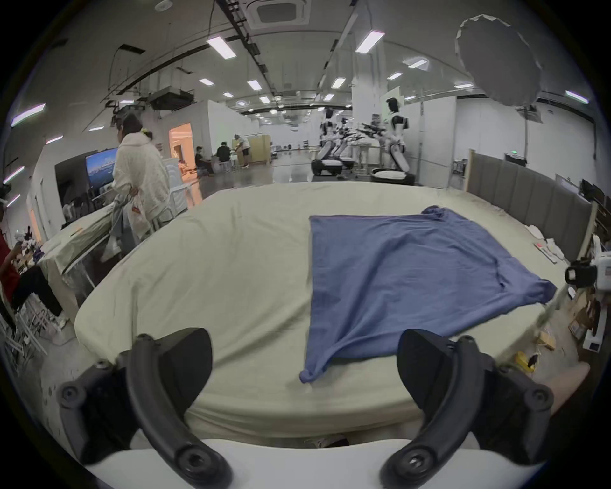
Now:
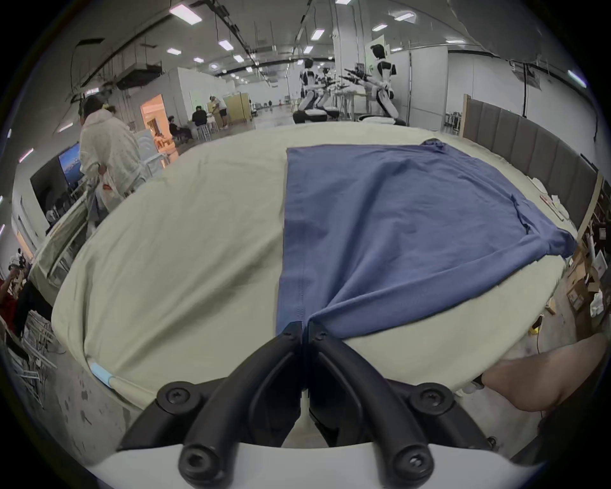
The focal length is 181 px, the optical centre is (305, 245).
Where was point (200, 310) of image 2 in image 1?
[255, 344]
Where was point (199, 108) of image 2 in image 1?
[224, 144]
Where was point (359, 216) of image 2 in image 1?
[362, 290]
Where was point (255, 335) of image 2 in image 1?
[294, 360]
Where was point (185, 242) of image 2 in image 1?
[235, 292]
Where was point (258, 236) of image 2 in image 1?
[293, 298]
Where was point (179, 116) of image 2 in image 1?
[204, 148]
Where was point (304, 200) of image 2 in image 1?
[325, 274]
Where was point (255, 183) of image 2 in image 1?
[286, 250]
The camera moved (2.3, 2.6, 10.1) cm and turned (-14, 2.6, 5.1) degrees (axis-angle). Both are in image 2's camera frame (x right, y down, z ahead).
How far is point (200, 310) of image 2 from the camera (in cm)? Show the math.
In image 1: (255, 344)
Lens distortion: too large to triangulate
Depth ≈ 12.9 cm
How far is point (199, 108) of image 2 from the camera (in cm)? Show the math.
In image 1: (224, 144)
Lens distortion: too large to triangulate
Depth ≈ 402.1 cm
